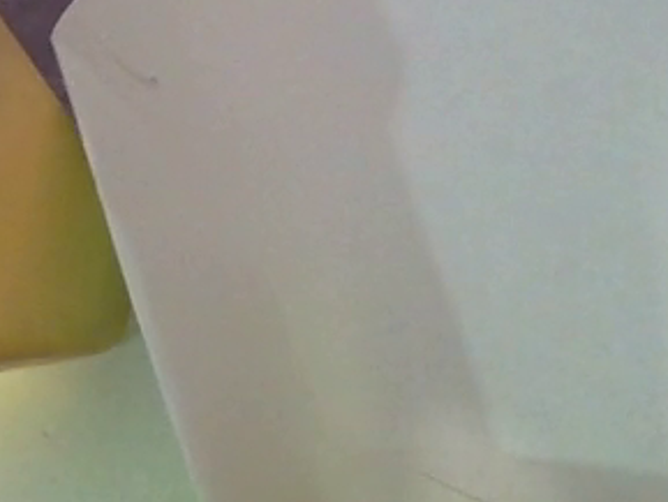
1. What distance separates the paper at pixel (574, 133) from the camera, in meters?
0.122
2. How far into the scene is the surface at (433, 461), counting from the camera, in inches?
4.3
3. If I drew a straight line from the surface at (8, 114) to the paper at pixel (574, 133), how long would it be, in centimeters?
7.5
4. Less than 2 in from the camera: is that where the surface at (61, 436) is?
no
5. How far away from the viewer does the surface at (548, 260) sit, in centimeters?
11.6
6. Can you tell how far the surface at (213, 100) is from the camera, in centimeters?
13.4
